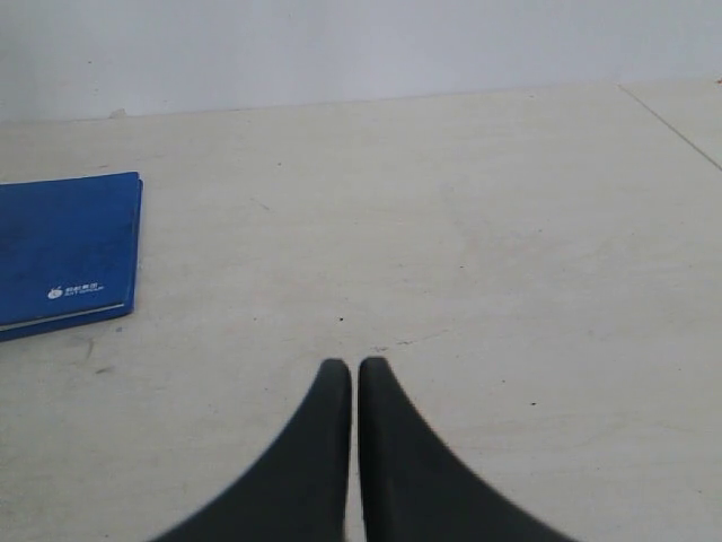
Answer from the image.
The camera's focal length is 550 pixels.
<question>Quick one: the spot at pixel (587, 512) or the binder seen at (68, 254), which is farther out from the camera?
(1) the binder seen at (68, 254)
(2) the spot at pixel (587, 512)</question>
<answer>(1)</answer>
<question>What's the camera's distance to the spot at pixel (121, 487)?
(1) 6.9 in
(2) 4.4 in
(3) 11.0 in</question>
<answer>(3)</answer>
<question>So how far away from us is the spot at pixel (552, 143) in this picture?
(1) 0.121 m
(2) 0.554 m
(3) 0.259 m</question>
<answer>(2)</answer>
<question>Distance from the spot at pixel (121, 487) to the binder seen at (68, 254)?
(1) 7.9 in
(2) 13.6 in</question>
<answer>(1)</answer>
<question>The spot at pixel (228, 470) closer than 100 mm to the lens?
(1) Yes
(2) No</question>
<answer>(2)</answer>
